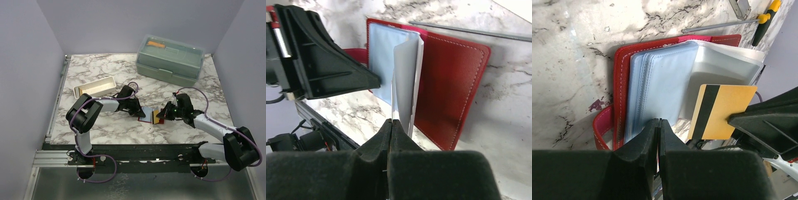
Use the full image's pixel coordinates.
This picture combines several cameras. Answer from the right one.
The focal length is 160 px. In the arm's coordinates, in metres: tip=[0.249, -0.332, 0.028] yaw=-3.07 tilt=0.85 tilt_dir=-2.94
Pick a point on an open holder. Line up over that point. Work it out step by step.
Open holder: pixel (620, 79)
Going straight down, the gripper lands at: (647, 114)
Offset right in the picture ≈ -0.024 m
Offset up in the picture ≈ 0.059 m
Picture right, in the arm's axes = (cos(yaw), sin(yaw)) = (cos(-3.07), sin(-3.07)) = (-0.997, -0.072)
Picture up, in the arm's axes = (-sin(yaw), cos(yaw)) = (0.072, -0.997)
Move = offset right × picture right + offset up × picture up = -0.024 × (-0.997, -0.072) + 0.059 × (0.072, -0.997) = (0.028, -0.057) m
Target = tip + move = (0.249, -0.332) + (0.028, -0.057) = (0.277, -0.389) m
Length of the move = √(0.028² + (-0.057)²) = 0.064 m
Lined up before moving (within 0.02 m)? 0.064 ≥ 0.02, so no
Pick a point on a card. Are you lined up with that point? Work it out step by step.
Card: pixel (723, 110)
Going straight down, the gripper lands at: (647, 114)
Offset right in the picture ≈ 0.060 m
Offset up in the picture ≈ -0.006 m (as if seen from straight overhead; perspective puts the point's pixel above the landing spot)
Picture right, in the arm's axes = (cos(yaw), sin(yaw)) = (cos(-3.07), sin(-3.07)) = (-0.997, -0.072)
Picture up, in the arm's axes = (-sin(yaw), cos(yaw)) = (0.072, -0.997)
Move = offset right × picture right + offset up × picture up = 0.060 × (-0.997, -0.072) + (-0.006) × (0.072, -0.997) = (-0.060, 0.002) m
Target = tip + move = (0.249, -0.332) + (-0.060, 0.002) = (0.189, -0.330) m
Length of the move = √((-0.060)² + 0.002²) = 0.060 m
Lined up (within 0.02 m)? 0.060 ≥ 0.02, so no
